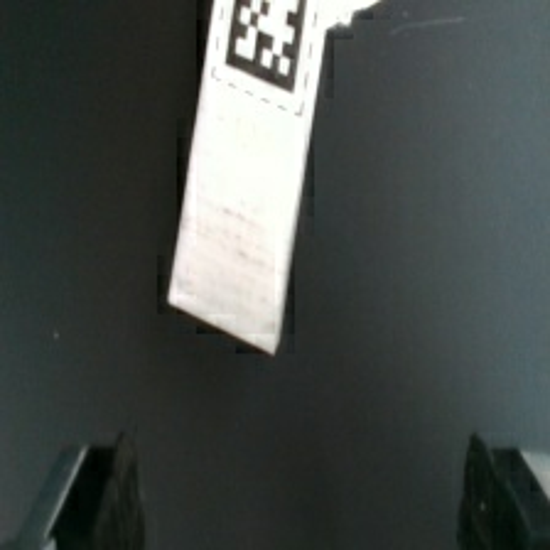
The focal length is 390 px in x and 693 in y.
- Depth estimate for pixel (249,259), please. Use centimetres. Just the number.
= 10.4
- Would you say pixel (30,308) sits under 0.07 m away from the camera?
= No.
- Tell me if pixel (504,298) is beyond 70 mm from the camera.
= Yes.
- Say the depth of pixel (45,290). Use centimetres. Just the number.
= 13.8
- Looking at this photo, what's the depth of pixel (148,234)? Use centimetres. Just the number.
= 13.7
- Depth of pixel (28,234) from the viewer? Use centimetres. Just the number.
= 13.9
